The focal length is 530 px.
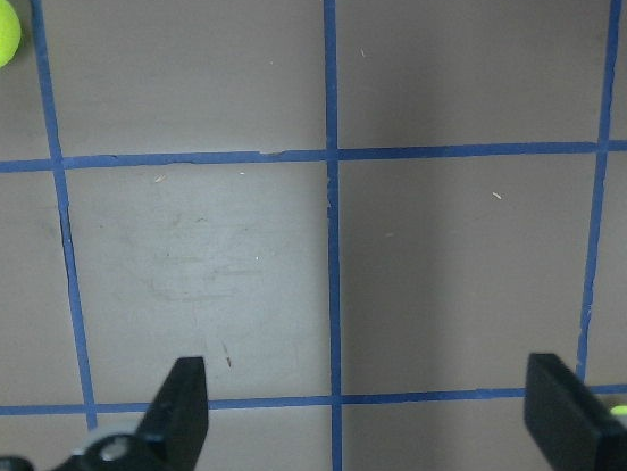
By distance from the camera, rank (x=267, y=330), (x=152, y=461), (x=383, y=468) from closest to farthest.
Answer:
(x=152, y=461)
(x=267, y=330)
(x=383, y=468)

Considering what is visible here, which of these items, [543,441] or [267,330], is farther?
[267,330]

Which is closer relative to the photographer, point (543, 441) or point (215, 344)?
point (543, 441)

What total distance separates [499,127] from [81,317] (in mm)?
418

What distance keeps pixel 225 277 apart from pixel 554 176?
0.311m

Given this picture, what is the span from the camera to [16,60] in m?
0.449

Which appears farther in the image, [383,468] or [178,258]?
[383,468]

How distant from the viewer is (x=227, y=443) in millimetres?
532

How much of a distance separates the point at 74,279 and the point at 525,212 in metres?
0.416

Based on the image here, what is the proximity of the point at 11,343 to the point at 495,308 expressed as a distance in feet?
1.503

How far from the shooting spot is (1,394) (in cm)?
52.0

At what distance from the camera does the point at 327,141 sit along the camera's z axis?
463 millimetres

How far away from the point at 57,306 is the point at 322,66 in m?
0.326

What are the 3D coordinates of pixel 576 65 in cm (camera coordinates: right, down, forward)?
(22.5, -14.5, 44.7)

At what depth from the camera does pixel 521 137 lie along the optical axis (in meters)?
0.461

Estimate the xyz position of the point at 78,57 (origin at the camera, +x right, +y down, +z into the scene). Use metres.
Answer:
(-0.196, -0.149, 0.449)

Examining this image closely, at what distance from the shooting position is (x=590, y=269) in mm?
489

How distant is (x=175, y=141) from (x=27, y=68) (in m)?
0.134

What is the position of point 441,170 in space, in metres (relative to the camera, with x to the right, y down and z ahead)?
(0.113, -0.058, 0.468)

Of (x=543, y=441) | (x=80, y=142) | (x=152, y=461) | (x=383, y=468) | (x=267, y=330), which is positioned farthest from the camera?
(x=383, y=468)

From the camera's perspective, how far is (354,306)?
19.61 inches

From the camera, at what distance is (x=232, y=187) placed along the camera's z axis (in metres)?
0.473

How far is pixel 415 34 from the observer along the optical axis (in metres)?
0.442
